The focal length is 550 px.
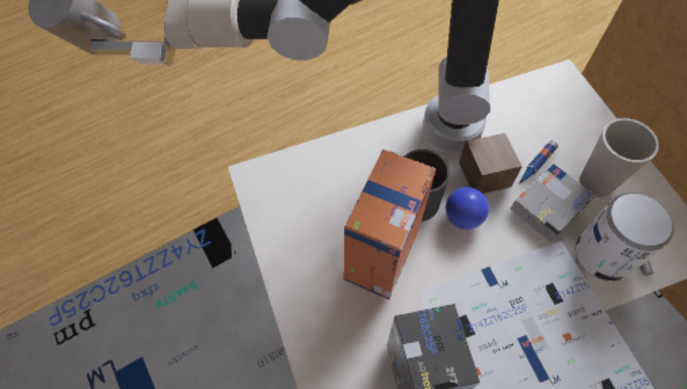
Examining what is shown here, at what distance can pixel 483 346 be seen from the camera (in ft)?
2.283

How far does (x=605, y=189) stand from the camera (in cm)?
76.8

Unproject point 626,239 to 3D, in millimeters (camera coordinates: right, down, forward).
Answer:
(320, 49, 645)

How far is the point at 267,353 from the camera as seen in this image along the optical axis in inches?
27.18

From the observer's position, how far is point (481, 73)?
708 millimetres

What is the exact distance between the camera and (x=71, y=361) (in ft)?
2.242

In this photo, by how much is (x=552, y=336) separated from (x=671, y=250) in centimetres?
21.2

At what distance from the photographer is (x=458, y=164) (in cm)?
81.9

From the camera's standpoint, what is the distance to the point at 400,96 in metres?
1.738

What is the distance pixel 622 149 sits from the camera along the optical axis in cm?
76.2

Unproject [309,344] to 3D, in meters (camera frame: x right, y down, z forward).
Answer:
(-0.043, 0.184, 0.695)

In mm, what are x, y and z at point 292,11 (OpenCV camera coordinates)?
(-56, -199, 588)

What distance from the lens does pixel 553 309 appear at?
718 mm
